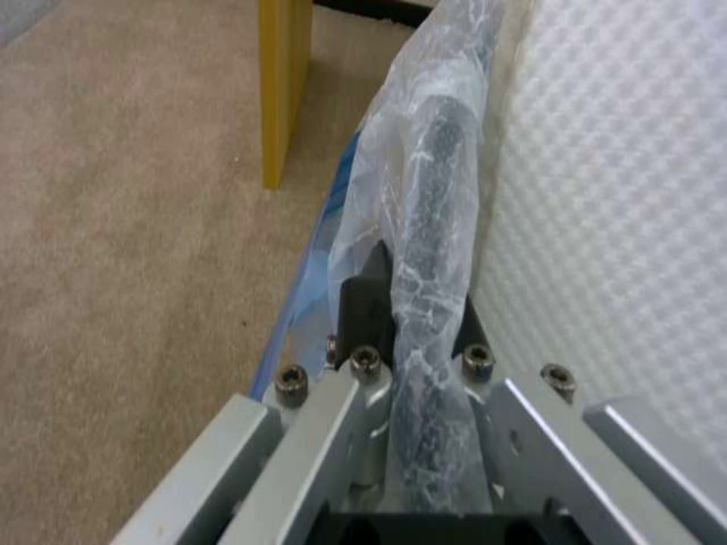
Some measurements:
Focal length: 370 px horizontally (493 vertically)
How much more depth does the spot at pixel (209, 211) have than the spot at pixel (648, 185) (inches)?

16.3 inches

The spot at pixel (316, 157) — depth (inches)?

25.9 inches

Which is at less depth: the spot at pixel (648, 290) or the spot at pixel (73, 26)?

The spot at pixel (648, 290)

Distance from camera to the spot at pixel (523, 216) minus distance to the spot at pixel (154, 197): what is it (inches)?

-15.7 inches

